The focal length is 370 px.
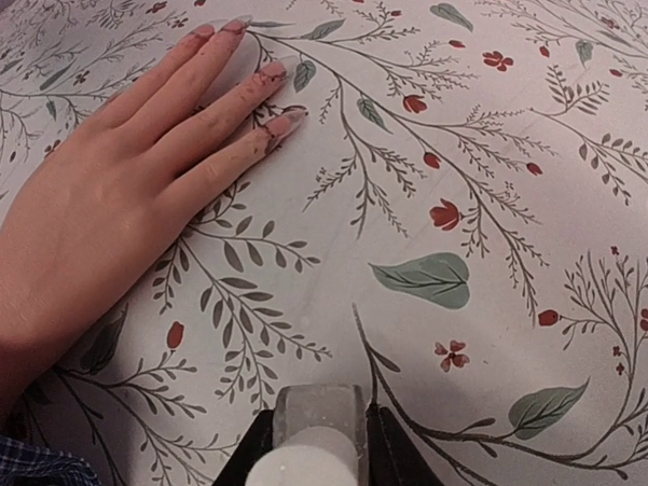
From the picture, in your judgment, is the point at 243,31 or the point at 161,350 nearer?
the point at 161,350

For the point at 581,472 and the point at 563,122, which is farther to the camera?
the point at 563,122

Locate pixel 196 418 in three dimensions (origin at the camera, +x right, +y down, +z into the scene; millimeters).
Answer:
(-41, 58, 106)

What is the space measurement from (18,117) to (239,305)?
22.4 cm

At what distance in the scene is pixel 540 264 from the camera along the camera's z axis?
0.382 ft

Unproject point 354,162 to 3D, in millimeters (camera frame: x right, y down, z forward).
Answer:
(12, -31, 139)

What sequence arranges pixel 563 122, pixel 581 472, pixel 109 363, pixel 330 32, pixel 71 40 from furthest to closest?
pixel 71 40 > pixel 330 32 > pixel 563 122 > pixel 109 363 > pixel 581 472

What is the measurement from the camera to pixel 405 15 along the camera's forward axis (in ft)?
0.585

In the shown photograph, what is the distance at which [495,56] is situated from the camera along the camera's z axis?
0.160 metres

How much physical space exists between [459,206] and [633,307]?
8.2cm

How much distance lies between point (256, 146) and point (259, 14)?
0.382 ft

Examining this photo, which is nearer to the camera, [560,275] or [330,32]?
[560,275]

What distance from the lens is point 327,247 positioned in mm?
126

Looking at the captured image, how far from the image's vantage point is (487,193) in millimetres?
129

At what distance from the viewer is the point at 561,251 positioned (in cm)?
11.7

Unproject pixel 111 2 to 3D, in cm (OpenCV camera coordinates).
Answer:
(-18.5, -21.0, 23.6)

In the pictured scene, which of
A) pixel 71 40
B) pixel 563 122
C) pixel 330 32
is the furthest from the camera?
pixel 71 40

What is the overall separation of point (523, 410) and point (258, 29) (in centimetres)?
22.0

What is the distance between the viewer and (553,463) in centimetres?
8.9

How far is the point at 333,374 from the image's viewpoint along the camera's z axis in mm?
109

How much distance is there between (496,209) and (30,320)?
16.9cm

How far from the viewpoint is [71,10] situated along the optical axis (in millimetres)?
249

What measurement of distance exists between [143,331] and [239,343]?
3.8 centimetres
